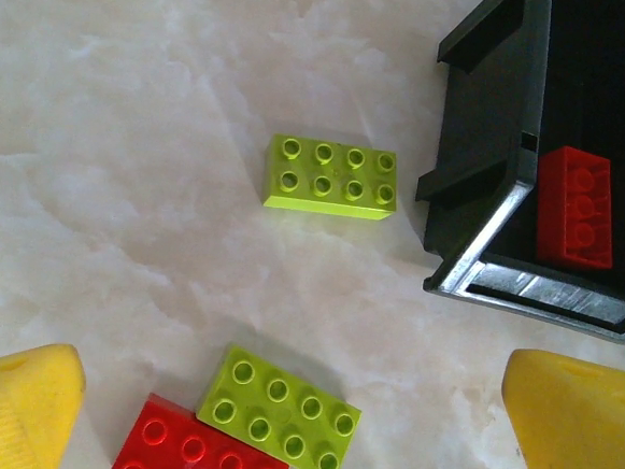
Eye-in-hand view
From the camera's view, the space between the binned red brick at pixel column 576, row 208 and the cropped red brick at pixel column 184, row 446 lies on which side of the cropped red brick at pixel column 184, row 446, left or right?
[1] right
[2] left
[1]
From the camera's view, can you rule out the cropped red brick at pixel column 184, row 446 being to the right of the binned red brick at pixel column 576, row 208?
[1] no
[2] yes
[2]
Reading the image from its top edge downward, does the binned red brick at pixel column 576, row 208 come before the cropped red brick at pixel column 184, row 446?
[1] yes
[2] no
[1]
